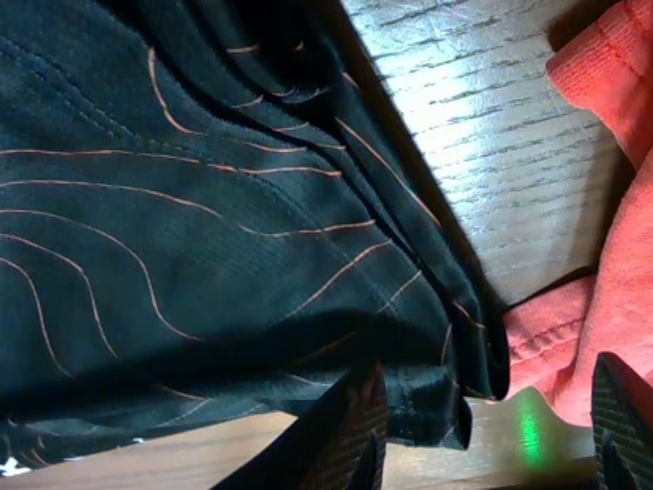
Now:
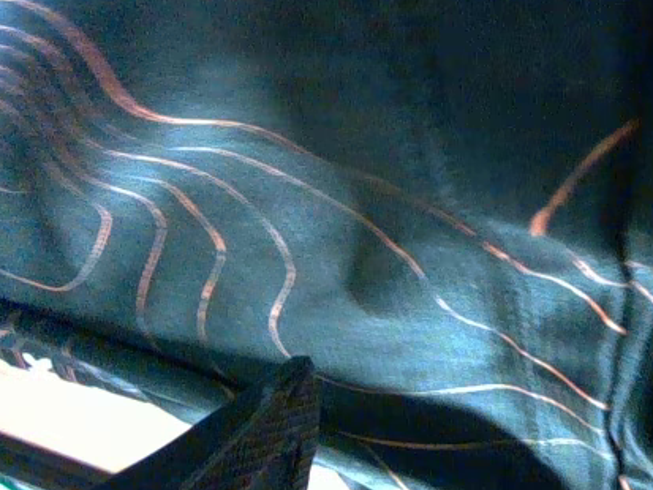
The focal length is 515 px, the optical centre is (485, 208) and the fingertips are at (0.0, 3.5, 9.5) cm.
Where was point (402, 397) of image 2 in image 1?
[284, 323]
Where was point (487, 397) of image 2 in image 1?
[332, 291]
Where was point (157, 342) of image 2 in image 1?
[84, 378]
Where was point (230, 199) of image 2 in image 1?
[55, 224]
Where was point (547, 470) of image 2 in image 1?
[404, 322]
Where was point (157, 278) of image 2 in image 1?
[50, 326]
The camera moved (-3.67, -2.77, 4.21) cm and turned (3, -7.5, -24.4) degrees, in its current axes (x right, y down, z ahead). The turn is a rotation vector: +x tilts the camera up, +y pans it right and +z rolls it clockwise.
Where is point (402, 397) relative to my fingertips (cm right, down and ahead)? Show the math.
Same point in image 1: (284, 323)
Lens distortion: small
With the camera's turn undone = (284, 323) rotated by (-3, 7.5, 24.4) degrees = (322, 268)
Shift in y = 268 - 397 = -129 px
Pixels from centre = 268 - 208 = 60 px
Depth = (focal length * move down - pixels from centre * move ahead) / shift = (515 * (-2.77) - 60 * 4.21) / (-129) = (-1426.55 - 252.6) / (-129) = -1679.15 / (-129) = 13.0 cm
Right of the camera = (x - centre x) * depth / focal length = (402 - 485) * 13.0 / 515 = -2.1 cm
Down from the camera = (y - centre y) * depth / focal length = (397 - 208) * 13.0 / 515 = 4.8 cm
Offset = (right, down, depth) - fingertips = (-2.1, 4.8, 13.0) - (0.0, 3.5, 9.5) = (-2.1, 1.3, 3.5) cm
If I closed now, would that point be between the fingertips? no
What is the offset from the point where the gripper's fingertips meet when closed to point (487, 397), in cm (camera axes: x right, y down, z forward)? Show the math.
Same point in image 1: (332, 291)
Lens distortion: small
With the camera's turn undone = (332, 291) rotated by (-3, 7.5, 24.4) degrees = (375, 260)
Shift in y = 260 - 397 = -137 px
Pixels from centre = 260 - 208 = 52 px
Depth = (focal length * move down - pixels from centre * move ahead) / shift = (515 * (-2.77) - 52 * 4.21) / (-137) = (-1426.55 - 218.92) / (-137) = -1645.47 / (-137) = 12.0 cm
Right of the camera = (x - centre x) * depth / focal length = (487 - 485) * 12.0 / 515 = 0.0 cm
Down from the camera = (y - centre y) * depth / focal length = (397 - 208) * 12.0 / 515 = 4.4 cm
Offset = (right, down, depth) - fingertips = (0.0, 4.4, 12.0) - (0.0, 3.5, 9.5) = (0.0, 0.9, 2.5) cm
If I closed now, would that point be between the fingertips? no
